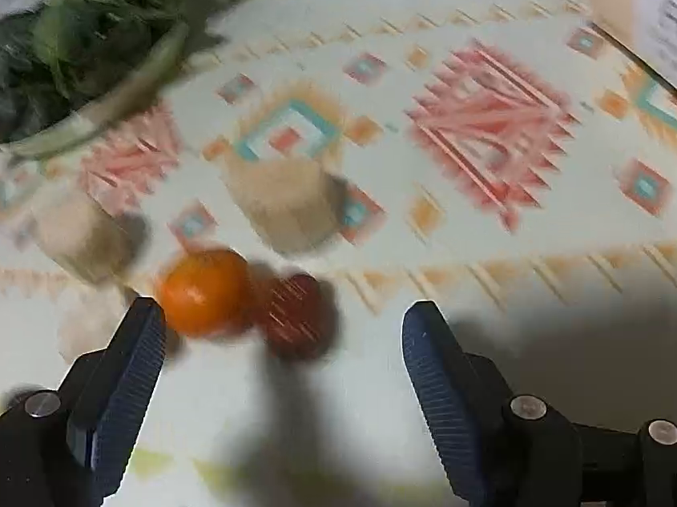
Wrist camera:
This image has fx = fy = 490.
Query: Reading the image from its top edge downward, does the pale cut cylinder located at <291, 200> come after the small orange located at <202, 294>?
Result: no
Query: Ranking the objects by how close they appear to the image's bottom edge, closest first, does the pale cut cylinder located at <291, 200> rank above the small orange located at <202, 294>?
Result: no
